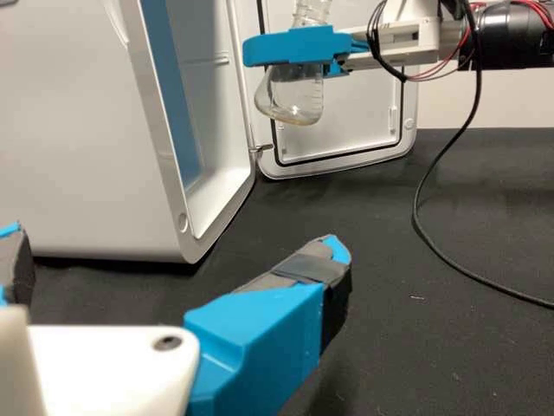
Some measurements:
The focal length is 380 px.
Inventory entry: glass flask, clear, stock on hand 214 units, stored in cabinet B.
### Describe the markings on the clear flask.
The flask has faint printed graduation marks on its side.

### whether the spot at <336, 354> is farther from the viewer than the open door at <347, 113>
No

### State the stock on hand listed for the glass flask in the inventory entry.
The stock on hand is 214 units.

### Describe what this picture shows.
A robot gripper with blue fingers holds a clear glass flask near a white box-shaped appliance with its door open, while another blue-fingered gripper is in the foreground.

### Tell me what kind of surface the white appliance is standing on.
It is standing on a flat black surface.

